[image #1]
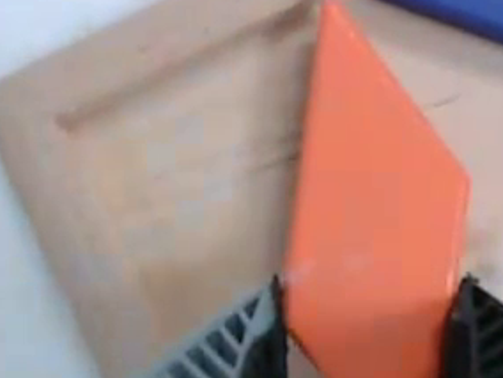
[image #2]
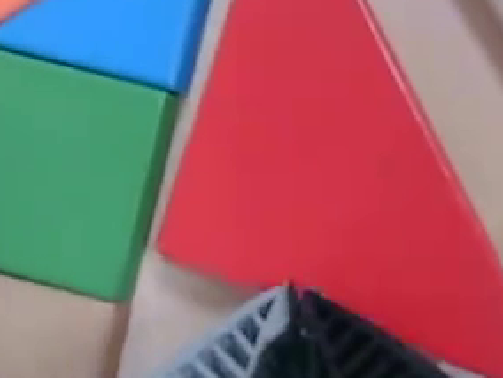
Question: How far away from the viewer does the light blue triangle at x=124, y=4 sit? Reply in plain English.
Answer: Depth: 14.0 cm.

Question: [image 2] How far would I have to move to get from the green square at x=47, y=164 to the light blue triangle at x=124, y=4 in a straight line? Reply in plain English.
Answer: That's roughly 3.1 cm.

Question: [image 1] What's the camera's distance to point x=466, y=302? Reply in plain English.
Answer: The depth is 11.2 cm.

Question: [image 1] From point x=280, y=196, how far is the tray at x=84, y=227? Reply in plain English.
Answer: Straight line: 3.2 cm.

